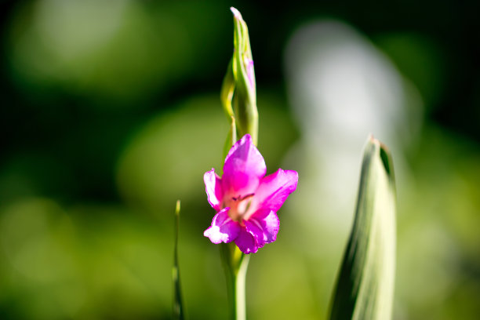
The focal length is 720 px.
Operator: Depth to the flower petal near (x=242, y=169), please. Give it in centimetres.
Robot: 34.0 centimetres
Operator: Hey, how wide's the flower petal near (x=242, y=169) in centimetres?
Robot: 2.0 centimetres
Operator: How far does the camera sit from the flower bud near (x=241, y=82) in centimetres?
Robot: 34.5 centimetres
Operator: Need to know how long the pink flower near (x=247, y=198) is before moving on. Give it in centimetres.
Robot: 5.4 centimetres
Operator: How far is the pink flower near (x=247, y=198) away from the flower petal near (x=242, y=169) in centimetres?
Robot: 1.8 centimetres
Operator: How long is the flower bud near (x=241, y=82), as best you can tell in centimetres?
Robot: 6.0 centimetres
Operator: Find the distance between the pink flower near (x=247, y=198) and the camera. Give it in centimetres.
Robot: 35.1 centimetres
